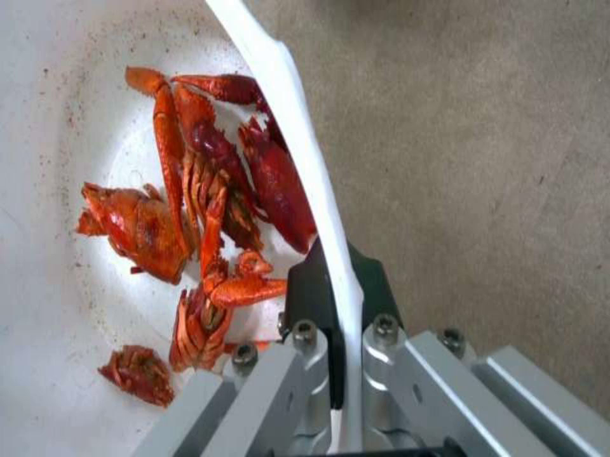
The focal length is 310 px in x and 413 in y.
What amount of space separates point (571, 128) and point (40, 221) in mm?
735

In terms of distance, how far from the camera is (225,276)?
0.549 feet

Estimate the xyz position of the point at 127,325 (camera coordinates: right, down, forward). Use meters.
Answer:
(-0.119, 0.048, 0.206)

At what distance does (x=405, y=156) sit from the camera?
0.670 m

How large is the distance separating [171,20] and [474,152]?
605 millimetres

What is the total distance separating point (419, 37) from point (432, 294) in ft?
1.346

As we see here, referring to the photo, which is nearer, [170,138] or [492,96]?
[170,138]

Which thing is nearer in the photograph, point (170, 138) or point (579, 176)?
point (170, 138)

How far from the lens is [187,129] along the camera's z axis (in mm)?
158

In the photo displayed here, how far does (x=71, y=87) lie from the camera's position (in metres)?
0.171

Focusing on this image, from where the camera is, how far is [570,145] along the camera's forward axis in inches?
21.43

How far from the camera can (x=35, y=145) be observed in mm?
174

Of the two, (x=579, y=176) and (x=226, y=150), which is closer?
(x=226, y=150)

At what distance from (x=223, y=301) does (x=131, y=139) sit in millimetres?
95

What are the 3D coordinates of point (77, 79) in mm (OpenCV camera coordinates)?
(-126, -63, 170)

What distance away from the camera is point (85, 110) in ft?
0.587

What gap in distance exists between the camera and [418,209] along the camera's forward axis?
0.666m

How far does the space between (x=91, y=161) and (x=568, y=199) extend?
708mm

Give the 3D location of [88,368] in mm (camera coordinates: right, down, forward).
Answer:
(-142, 69, 201)

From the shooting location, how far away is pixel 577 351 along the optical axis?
0.581m

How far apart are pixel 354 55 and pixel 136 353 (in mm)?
652
